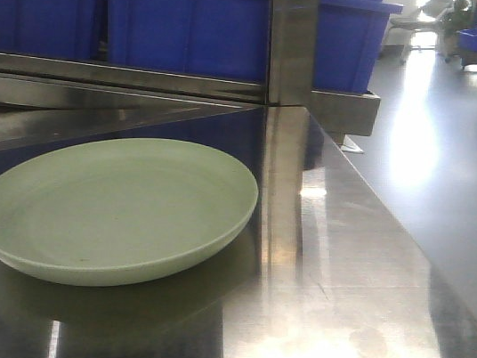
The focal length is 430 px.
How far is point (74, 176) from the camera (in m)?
0.430
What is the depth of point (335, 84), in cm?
75.6
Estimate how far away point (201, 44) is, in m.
0.726
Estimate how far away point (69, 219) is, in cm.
36.0
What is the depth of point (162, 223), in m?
0.351
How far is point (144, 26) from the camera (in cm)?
71.9
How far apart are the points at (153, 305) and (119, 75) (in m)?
0.504
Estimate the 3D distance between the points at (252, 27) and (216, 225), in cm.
46.2
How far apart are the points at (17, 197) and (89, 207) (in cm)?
6.3
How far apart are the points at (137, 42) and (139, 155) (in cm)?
33.2
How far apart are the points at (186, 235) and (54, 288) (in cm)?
10.1
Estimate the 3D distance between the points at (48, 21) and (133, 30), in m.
0.168
